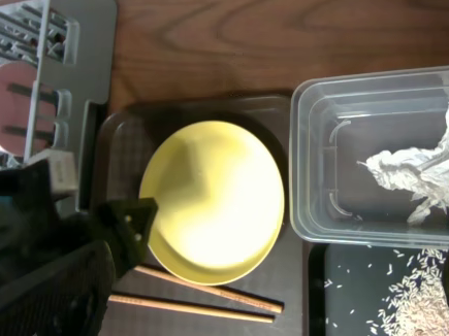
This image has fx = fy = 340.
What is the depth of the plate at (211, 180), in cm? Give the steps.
True size: about 18.5 cm
Edges: (198, 123), (227, 281)
Size in pixels = sqrt((227 - 198)^2 + (281 - 123)^2) = 161 px
Depth = focal length * true size / size in pixels = 340 * 18.5 / 161 = 39.1 cm
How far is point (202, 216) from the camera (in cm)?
40.3
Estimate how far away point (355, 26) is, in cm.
38.2
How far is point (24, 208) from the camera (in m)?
0.27
